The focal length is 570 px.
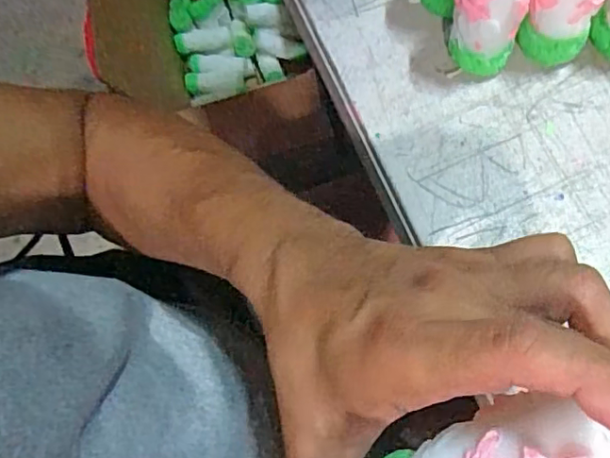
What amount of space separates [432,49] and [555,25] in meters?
0.079

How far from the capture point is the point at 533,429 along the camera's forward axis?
19.4cm

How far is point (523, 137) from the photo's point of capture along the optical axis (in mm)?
319

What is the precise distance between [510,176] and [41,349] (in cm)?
24.7

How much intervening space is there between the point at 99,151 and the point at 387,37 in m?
0.187

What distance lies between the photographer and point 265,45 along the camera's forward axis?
1.242 meters

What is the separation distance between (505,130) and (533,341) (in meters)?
0.199

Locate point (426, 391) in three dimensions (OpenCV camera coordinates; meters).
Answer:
(0.040, 0.051, 0.177)

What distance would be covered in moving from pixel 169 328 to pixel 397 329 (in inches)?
8.76

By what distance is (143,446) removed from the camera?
315 millimetres

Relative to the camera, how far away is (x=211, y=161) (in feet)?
1.085

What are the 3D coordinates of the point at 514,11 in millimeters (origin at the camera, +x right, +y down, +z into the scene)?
(113, -117, 284)

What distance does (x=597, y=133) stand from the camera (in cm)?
31.1

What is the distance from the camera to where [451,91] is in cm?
33.8

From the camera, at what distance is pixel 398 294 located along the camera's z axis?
0.643 ft

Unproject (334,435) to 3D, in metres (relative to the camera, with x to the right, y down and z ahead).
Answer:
(0.013, 0.075, 0.215)

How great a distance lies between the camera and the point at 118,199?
0.357 metres
